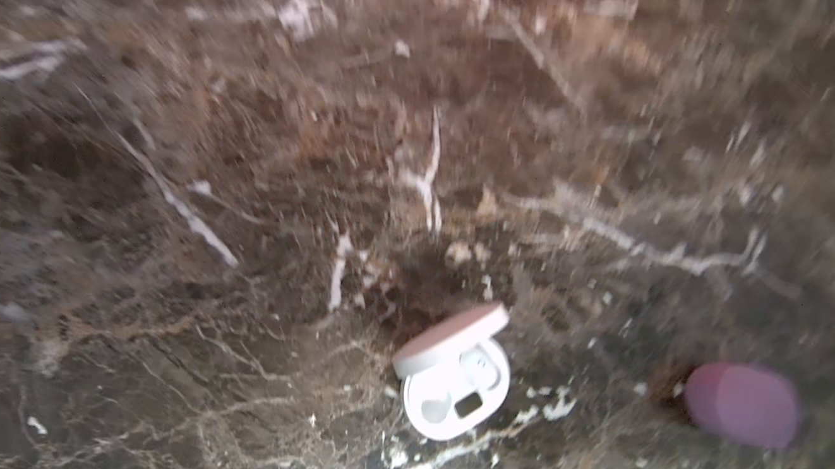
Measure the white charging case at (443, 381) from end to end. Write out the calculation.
Physical size ~ 5.9 cm
Opposite edges: (403, 400), (504, 353)
Size in the image = sqrt((504 - 403)**2 + (400 - 353)**2) = 111 px
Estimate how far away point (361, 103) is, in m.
0.250
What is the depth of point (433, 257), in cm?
24.4
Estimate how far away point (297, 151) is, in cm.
23.7
